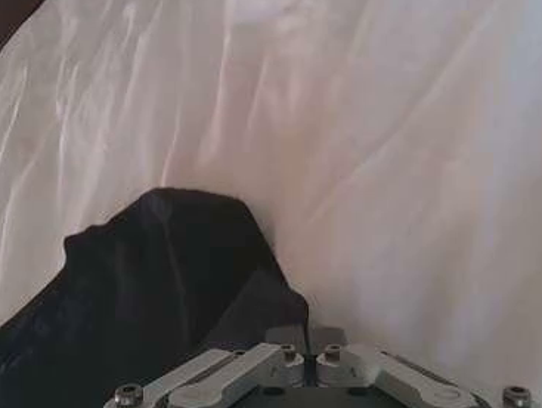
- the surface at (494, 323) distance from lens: 209 mm.
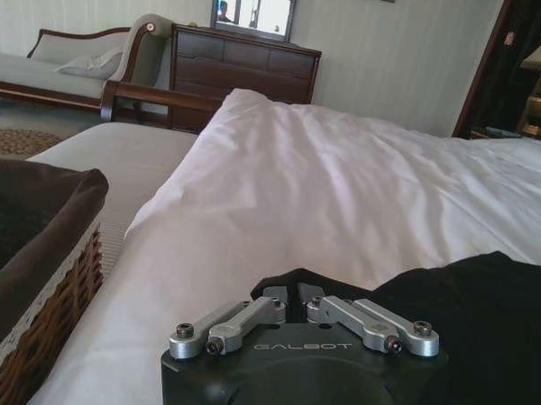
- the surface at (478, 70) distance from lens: 3239 mm.
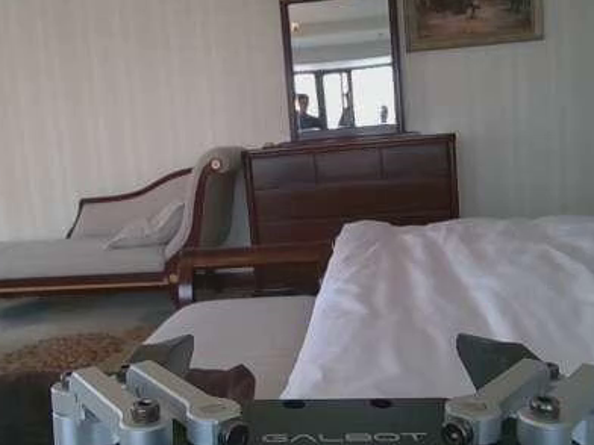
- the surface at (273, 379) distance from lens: 1134 mm.
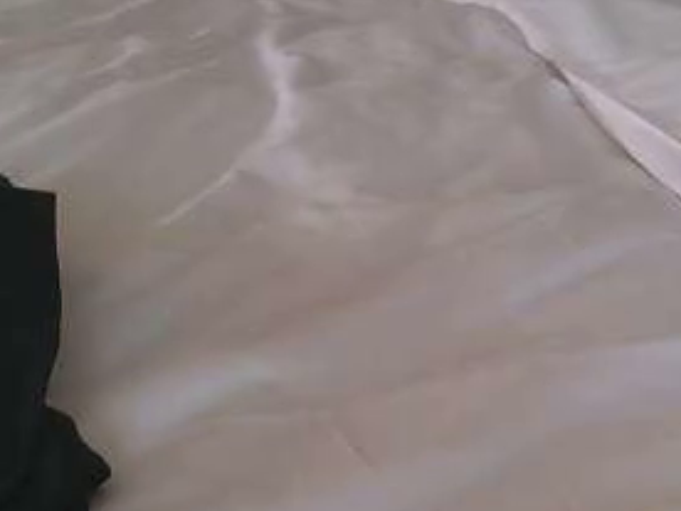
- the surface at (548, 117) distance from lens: 674 mm.
